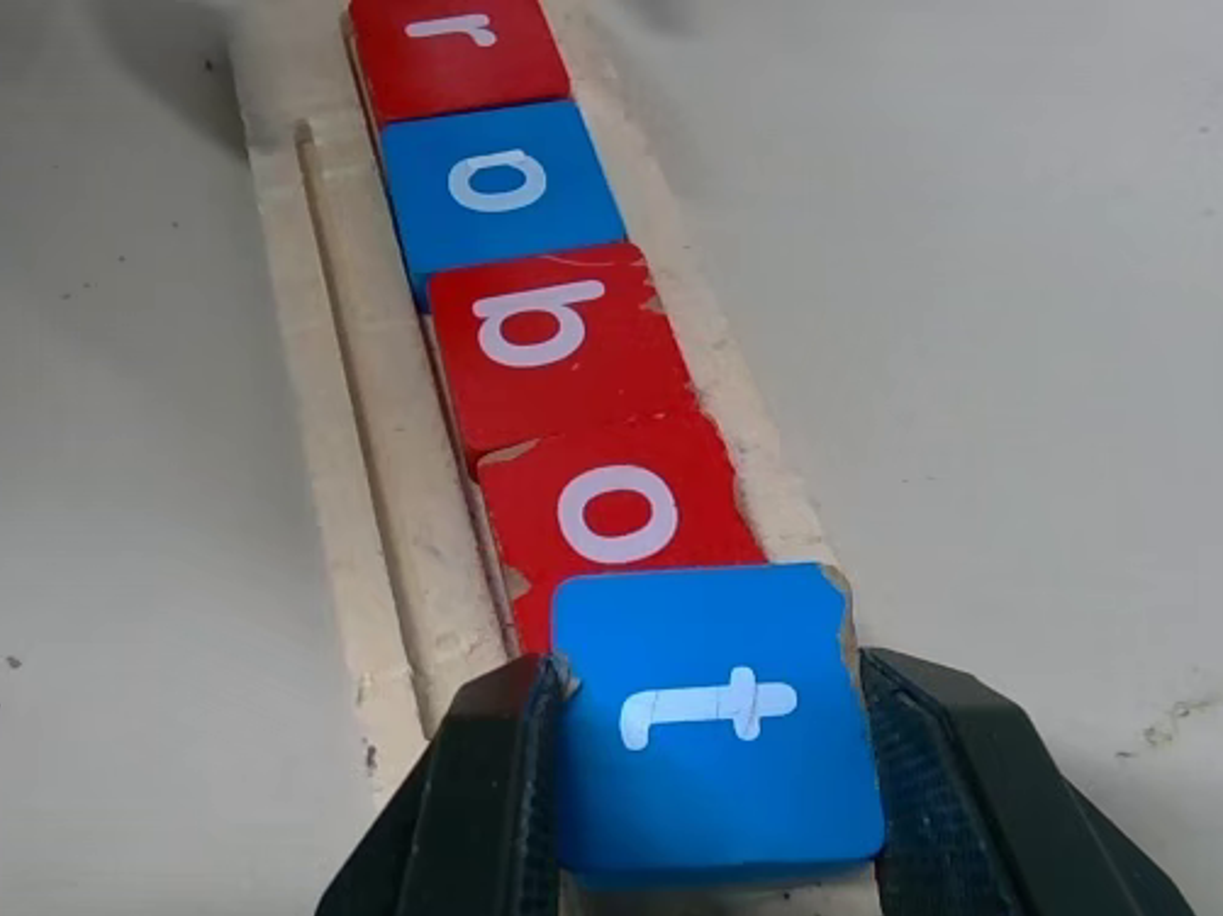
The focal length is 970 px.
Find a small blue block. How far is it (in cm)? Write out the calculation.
Pixel: (715, 729)
Edges: (706, 571), (724, 883)
Apparent size = √((724 − 706)² + (883 − 571)²) = 313 px
Physical size ≈ 3.0 cm
Distance from the camera = focal length × physical size ÷ apparent size = 970 × 3.0 ÷ 313 = 9.3 cm
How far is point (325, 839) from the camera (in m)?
0.103
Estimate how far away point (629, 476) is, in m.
0.114
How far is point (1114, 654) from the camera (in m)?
0.116
